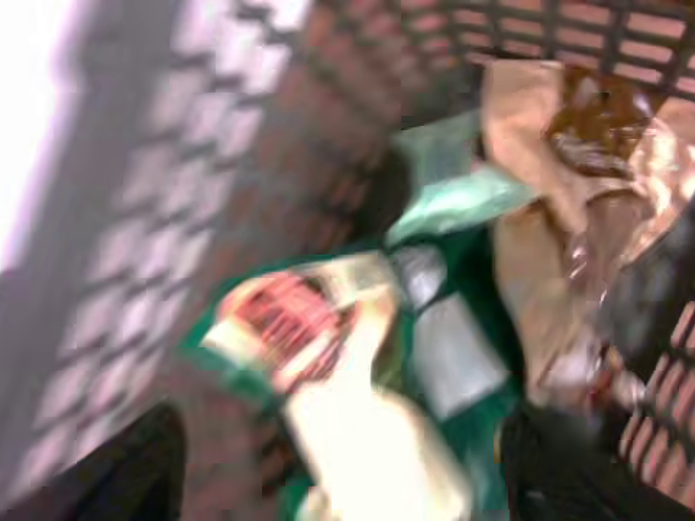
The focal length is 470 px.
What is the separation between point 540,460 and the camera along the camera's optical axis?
0.079 m

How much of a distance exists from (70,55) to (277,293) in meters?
0.146

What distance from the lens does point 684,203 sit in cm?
29.9

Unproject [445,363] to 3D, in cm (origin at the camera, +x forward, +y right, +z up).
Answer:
(27.8, 5.8, -6.2)

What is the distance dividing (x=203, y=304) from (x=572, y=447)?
0.792 feet

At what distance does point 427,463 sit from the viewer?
0.256m

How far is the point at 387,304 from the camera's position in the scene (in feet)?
0.890

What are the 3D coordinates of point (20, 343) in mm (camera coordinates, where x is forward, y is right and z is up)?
(197, -136, -35)

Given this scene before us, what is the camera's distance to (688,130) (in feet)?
0.946

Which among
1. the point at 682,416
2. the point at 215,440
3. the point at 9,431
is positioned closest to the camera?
the point at 9,431

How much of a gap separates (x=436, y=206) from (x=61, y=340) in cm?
19.9

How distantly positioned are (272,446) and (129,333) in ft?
0.575

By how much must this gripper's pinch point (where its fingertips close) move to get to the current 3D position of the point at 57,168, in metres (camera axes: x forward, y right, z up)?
(0.093, -0.116, 0.071)

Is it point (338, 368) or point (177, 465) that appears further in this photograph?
point (338, 368)

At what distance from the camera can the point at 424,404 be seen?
266 mm

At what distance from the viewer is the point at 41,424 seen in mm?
218

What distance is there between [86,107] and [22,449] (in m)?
0.155

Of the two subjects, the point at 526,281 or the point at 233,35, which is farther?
the point at 526,281

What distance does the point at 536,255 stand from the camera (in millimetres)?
280

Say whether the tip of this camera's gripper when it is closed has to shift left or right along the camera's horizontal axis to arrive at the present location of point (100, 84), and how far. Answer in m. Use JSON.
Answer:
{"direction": "left", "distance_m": 0.098}

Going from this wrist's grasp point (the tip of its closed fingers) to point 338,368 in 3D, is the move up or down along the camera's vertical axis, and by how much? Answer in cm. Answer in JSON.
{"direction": "down", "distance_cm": 2.5}

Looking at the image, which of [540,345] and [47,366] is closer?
[47,366]

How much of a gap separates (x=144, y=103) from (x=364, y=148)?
180 millimetres

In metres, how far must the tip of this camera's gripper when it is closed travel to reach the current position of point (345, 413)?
0.161

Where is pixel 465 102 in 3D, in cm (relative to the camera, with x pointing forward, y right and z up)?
(36.3, 9.2, 12.3)

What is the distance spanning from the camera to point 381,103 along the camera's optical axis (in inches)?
13.54

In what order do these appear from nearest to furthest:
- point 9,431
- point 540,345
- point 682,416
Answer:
point 9,431 → point 682,416 → point 540,345
